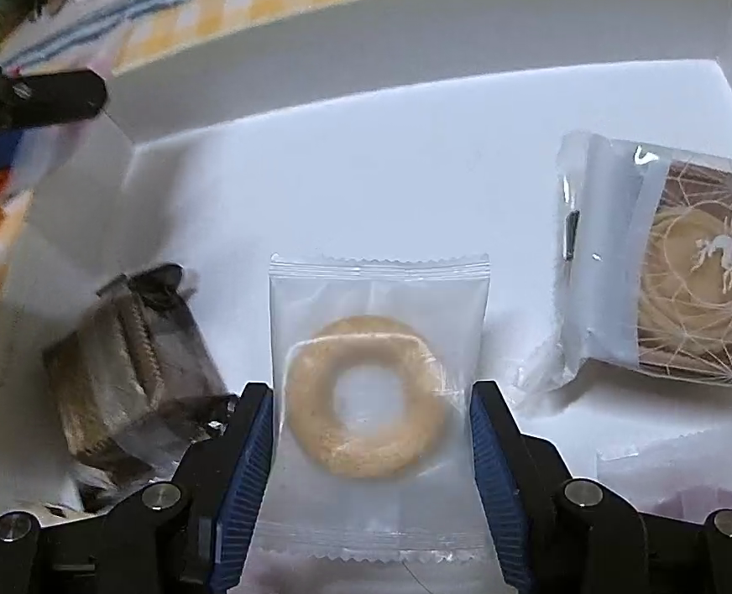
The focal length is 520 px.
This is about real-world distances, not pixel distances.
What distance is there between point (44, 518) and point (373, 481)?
0.135m

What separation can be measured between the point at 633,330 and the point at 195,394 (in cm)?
13.5

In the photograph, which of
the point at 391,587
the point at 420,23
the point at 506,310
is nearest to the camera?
the point at 391,587

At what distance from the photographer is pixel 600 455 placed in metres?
0.140

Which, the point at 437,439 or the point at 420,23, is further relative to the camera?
the point at 420,23

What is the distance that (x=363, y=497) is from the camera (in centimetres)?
11.6

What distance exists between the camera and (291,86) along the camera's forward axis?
220mm

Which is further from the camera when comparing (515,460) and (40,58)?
(40,58)

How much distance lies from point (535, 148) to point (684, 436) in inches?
4.67

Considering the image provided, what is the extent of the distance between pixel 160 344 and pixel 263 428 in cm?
8.3

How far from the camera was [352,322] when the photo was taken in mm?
131

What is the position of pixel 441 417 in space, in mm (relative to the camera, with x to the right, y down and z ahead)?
(18, 29, 122)

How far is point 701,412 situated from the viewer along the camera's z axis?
134 mm

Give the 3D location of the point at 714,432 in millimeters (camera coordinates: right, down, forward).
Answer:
(107, 44, 129)

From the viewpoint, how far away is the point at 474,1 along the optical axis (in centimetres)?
17.7

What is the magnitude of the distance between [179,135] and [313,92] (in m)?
0.077

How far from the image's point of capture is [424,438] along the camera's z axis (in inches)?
4.72

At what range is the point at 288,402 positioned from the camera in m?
0.125

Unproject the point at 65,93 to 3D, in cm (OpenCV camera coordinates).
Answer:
(-10.1, -6.6, 14.2)

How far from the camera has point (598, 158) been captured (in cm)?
14.0

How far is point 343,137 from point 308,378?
124 millimetres

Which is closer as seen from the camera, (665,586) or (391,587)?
(665,586)

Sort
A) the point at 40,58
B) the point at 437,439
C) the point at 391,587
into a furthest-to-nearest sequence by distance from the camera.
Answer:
the point at 40,58
the point at 391,587
the point at 437,439
